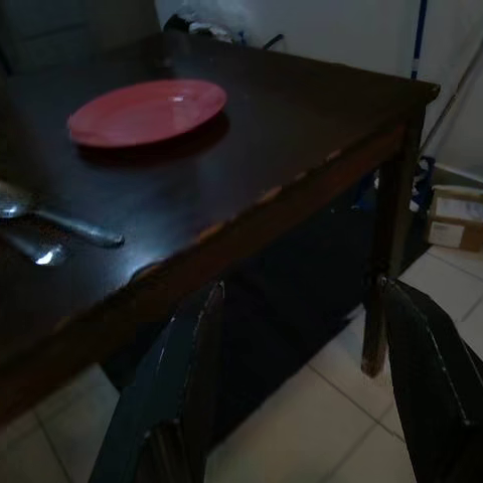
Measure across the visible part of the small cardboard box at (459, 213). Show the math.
Real size ≈ 19.0 cm
Edge pixels: (454, 248), (463, 187)
Size in pixels = sqrt((463 - 454)^2 + (248 - 187)^2) = 62 px
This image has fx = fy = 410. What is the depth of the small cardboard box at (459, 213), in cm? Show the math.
Distance from the camera = focal length * real size / size in pixels = 410 * 19.0 / 62 = 125.6 cm
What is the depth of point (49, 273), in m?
0.320
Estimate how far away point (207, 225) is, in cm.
35.1
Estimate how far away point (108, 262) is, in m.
0.325
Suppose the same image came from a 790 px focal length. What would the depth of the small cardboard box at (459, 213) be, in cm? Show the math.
Distance from the camera = focal length * real size / size in pixels = 790 * 19.0 / 62 = 242.1 cm
